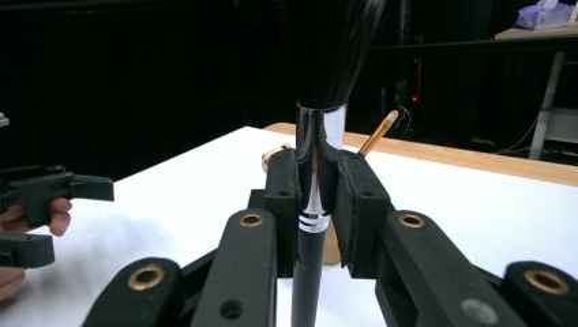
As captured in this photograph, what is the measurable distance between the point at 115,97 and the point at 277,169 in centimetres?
117.6

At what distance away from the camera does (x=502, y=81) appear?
159.4 cm

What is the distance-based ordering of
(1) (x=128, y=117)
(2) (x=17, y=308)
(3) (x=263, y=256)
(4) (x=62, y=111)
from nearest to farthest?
(3) (x=263, y=256)
(2) (x=17, y=308)
(4) (x=62, y=111)
(1) (x=128, y=117)

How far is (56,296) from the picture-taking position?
28.3 centimetres

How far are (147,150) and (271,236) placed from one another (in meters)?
1.25

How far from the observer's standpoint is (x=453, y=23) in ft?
4.87

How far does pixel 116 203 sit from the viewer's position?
437 mm

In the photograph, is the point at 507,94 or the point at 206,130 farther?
the point at 507,94

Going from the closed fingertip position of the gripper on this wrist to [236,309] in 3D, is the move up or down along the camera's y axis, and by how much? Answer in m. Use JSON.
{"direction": "down", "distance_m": 0.017}

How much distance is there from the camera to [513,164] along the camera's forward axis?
406mm

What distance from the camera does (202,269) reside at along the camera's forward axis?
0.07 m

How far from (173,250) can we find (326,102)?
29.6 cm

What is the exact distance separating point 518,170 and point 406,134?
5.332 ft

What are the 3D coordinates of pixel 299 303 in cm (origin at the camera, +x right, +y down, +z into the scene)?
(0.5, 5.8, 12.3)

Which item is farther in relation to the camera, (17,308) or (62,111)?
(62,111)

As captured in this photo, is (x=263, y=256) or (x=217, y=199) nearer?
(x=263, y=256)

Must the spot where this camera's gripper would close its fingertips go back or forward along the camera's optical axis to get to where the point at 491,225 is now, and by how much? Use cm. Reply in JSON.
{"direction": "forward", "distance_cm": 16.8}

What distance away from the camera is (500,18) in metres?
1.55

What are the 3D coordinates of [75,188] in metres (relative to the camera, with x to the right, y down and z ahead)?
(-0.212, 0.025, 0.293)

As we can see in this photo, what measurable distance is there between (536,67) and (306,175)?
190.4cm

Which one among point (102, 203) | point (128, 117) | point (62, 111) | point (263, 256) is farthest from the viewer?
point (128, 117)

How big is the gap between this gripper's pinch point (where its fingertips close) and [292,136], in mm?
478

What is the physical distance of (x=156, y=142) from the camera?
120.4cm

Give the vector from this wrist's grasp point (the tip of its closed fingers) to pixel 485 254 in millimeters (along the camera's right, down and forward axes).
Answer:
(160, 71, 138)

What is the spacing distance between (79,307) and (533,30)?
1335mm

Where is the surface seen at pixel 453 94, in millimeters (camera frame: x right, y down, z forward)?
(908, -379, 1622)

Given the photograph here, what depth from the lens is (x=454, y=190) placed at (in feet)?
1.12
